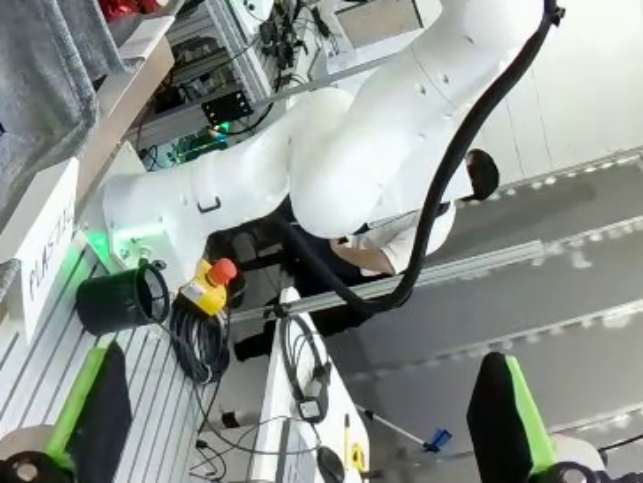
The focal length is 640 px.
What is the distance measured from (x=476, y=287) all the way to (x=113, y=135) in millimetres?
2810

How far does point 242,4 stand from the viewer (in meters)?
1.791

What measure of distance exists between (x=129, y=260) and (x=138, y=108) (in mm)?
229

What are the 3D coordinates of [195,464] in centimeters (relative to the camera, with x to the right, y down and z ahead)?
(-20.3, 37.1, 100.6)

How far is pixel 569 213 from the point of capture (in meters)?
3.414

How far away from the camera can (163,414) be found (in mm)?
929

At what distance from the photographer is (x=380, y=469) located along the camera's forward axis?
2.843 meters

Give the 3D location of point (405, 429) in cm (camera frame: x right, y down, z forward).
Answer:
(40.0, 87.2, 289.7)

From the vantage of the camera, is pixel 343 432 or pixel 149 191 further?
pixel 343 432

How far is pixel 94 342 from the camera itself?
82.5 centimetres

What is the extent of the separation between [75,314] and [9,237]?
0.400 m

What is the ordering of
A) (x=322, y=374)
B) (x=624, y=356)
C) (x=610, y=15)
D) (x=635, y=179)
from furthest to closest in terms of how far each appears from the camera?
(x=635, y=179)
(x=610, y=15)
(x=624, y=356)
(x=322, y=374)

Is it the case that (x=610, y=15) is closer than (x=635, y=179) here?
Yes

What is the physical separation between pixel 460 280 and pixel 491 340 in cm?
43.8

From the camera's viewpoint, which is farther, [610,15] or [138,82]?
[610,15]

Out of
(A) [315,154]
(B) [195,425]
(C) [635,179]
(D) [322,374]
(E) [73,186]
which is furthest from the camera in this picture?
(C) [635,179]

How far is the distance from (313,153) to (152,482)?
51.3cm

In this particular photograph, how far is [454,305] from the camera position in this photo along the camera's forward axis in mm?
3281

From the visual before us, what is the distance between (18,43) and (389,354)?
2.872 metres

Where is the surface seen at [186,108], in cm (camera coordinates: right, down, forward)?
(-43.8, -43.2, 202.7)

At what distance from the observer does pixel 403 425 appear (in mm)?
2925

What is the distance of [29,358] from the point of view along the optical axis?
0.689m

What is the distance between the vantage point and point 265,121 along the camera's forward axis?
1.950 m
